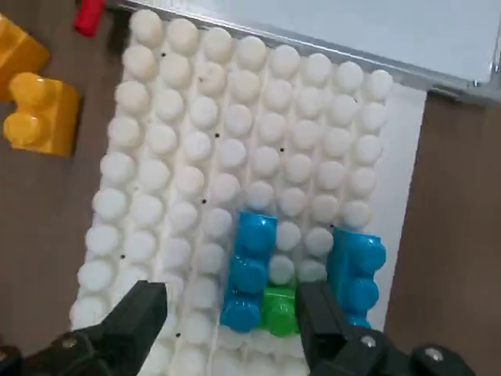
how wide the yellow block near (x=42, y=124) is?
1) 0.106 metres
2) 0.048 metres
2)
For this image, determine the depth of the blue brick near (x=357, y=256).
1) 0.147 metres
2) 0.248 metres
2)
